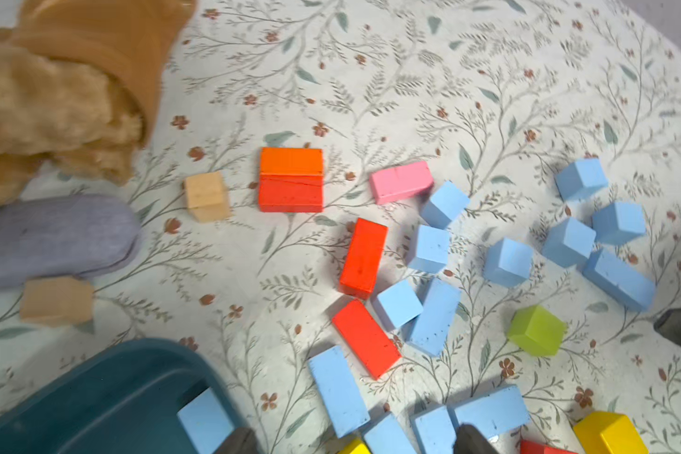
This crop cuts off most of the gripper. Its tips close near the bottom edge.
Side of the blue building blocks with respect to the end effector: left or right?
[1] left [2] right

[2] right

Side of the dark teal tray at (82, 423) with respect to the end effector: left or right?
[1] left [2] right

[1] left

What is the depth gap between the gripper fingertips and the blue building blocks, along the approach direction only?
[1] 33cm [2] 16cm [3] 65cm

[2] 16cm

How far ahead of the fingertips is the dark teal tray, measured along the gripper's pointing direction?
[1] 9cm [2] 17cm

[1] 9cm

